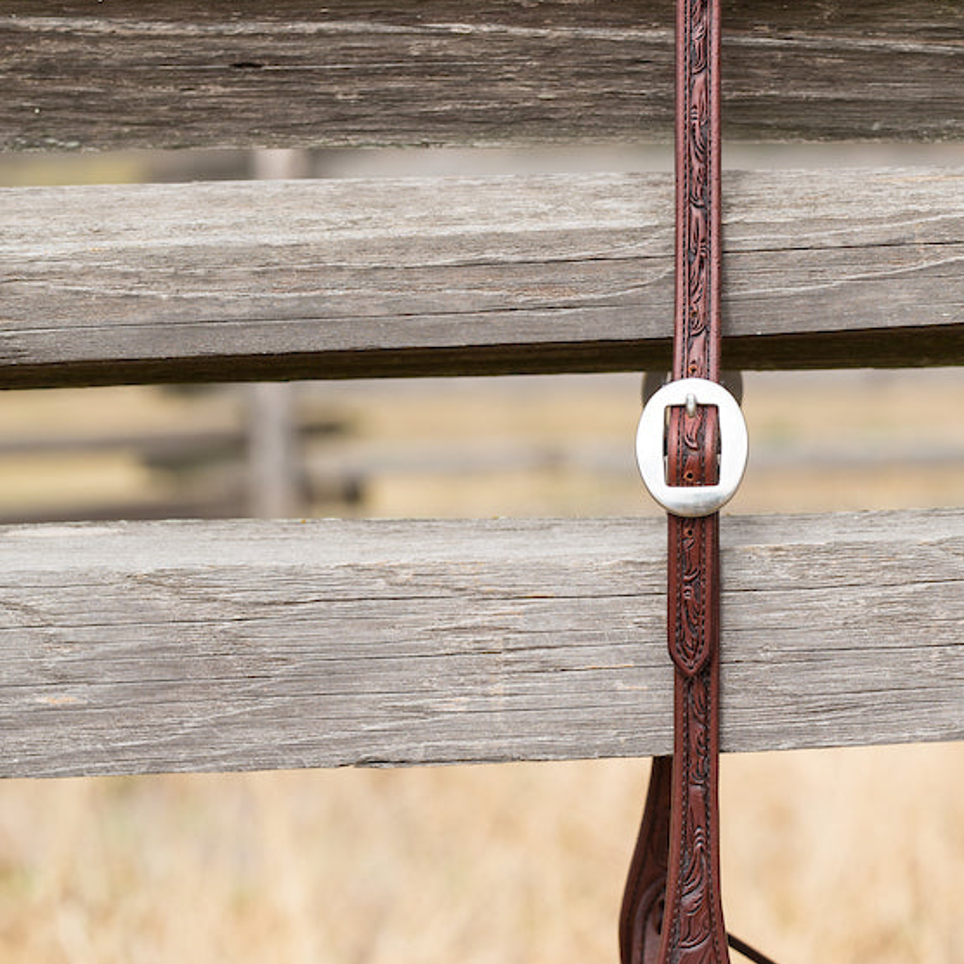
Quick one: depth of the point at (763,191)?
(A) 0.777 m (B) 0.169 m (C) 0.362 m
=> A
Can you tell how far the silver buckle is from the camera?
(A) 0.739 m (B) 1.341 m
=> A
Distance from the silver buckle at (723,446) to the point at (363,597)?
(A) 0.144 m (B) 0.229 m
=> A
